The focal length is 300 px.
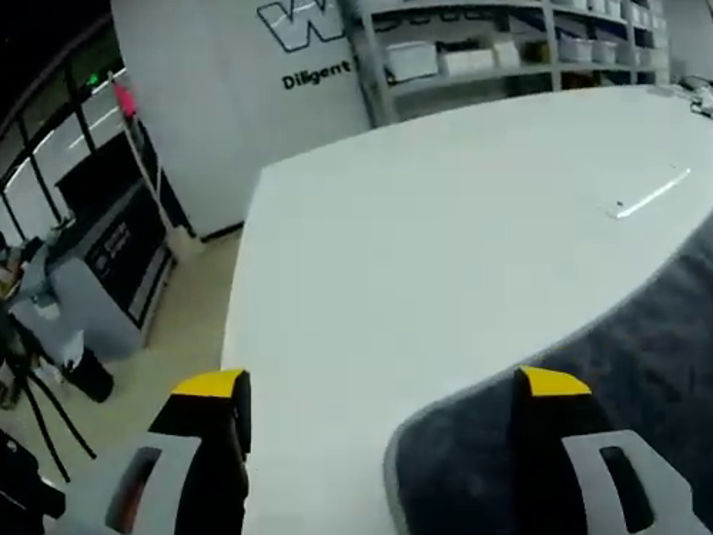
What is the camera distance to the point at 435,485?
13.6 centimetres

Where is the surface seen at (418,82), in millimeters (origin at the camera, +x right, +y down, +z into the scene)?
(402, -1230, 1713)

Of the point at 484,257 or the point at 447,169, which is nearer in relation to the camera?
the point at 484,257

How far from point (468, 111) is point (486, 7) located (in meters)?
2.33

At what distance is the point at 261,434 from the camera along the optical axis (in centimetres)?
19.4

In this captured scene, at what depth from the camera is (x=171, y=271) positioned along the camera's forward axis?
6.912ft

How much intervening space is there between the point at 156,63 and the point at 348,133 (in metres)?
1.69

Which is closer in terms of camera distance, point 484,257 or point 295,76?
point 484,257

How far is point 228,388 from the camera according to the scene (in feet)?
0.31

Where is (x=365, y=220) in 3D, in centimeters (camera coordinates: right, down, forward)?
(1.2, -6.0, 38.4)

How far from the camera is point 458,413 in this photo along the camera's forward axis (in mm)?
170

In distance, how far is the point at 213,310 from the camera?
1.63 metres

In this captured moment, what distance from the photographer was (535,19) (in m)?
1.84

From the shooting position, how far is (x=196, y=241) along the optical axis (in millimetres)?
2212

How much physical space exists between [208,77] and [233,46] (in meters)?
0.32

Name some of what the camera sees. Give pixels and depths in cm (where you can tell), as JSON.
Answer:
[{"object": "grey towel", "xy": [656, 327]}, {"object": "white bench", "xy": [414, 227], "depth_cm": 34.3}]

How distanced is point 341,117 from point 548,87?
6.502 feet

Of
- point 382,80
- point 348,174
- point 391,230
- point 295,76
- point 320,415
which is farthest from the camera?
point 295,76
